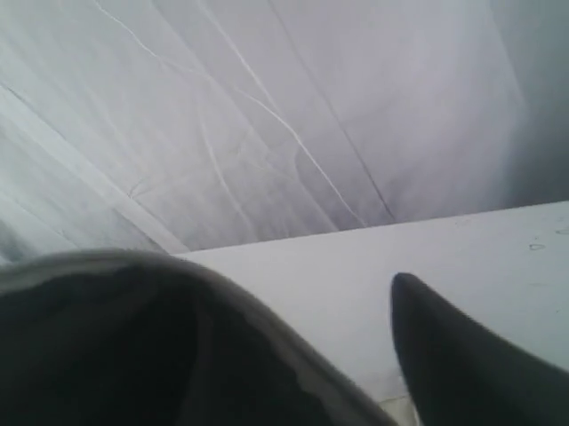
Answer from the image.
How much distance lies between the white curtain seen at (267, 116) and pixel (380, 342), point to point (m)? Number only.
0.271
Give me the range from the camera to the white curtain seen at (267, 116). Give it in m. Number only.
0.499
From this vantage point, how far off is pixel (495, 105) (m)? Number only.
0.402
